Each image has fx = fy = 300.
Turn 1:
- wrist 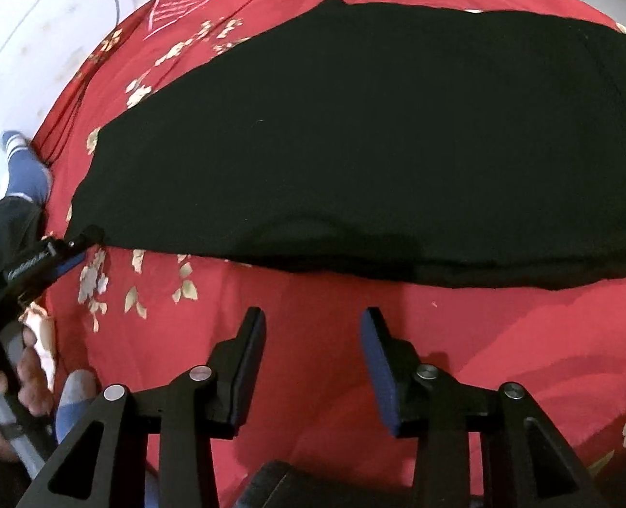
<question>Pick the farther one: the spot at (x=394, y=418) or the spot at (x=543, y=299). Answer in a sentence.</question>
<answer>The farther one is the spot at (x=543, y=299).</answer>
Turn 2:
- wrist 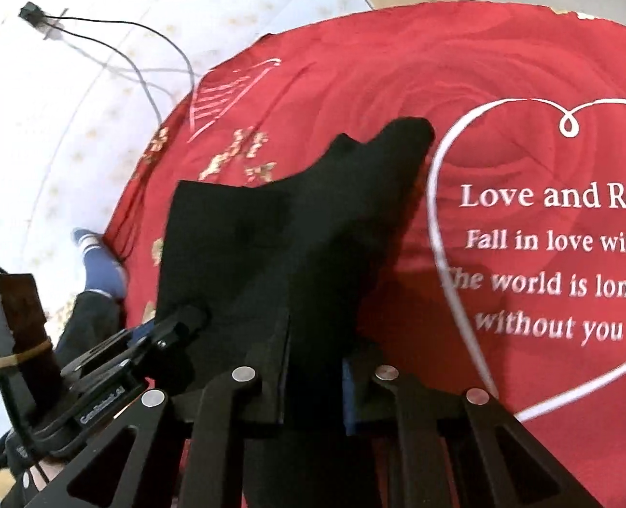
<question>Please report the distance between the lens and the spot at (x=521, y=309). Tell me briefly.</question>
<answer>Depth: 12.1 cm.</answer>
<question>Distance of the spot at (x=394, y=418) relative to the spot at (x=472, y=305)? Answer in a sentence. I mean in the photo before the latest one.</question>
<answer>They're about 7.8 cm apart.</answer>
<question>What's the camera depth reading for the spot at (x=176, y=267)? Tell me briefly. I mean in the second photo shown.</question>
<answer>Roughly 19.6 cm from the viewpoint.</answer>
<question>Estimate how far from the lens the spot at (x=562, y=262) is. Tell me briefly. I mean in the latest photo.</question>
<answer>About 11.1 cm from the camera.</answer>
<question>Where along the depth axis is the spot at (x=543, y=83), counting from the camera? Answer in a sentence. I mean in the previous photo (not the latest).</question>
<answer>It's 11.6 cm away.</answer>
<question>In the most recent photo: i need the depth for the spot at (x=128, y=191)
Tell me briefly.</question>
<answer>Maybe 55.6 cm.</answer>
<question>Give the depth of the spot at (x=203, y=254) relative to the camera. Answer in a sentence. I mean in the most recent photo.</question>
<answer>The camera is 19.5 cm from the spot at (x=203, y=254).</answer>
